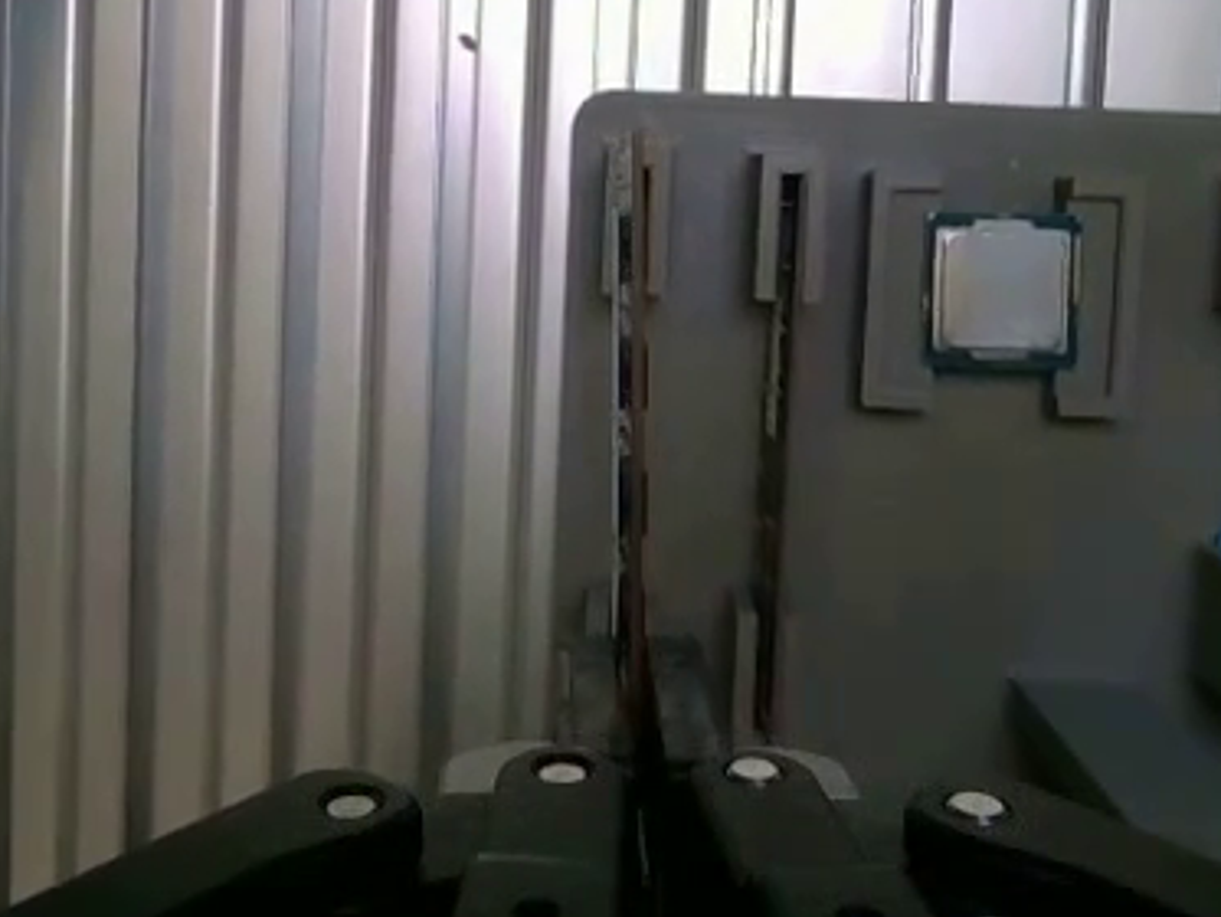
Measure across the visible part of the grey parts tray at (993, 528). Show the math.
Real size ≈ 16.5 cm
Opposite edges: (967, 763), (994, 109)
Size in pixels = √((994 − 967)² + (763 − 109)²) = 655 px
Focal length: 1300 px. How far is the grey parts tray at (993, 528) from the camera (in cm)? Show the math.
Distance from the camera = focal length × real size ÷ size in pixels = 1300 × 16.5 ÷ 655 = 32.7 cm
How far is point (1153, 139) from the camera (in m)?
0.32
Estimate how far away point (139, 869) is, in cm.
9.5
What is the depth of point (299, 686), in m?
0.34
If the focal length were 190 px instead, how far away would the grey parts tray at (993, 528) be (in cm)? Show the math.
Distance from the camera = focal length × real size ÷ size in pixels = 190 × 16.5 ÷ 655 = 4.8 cm
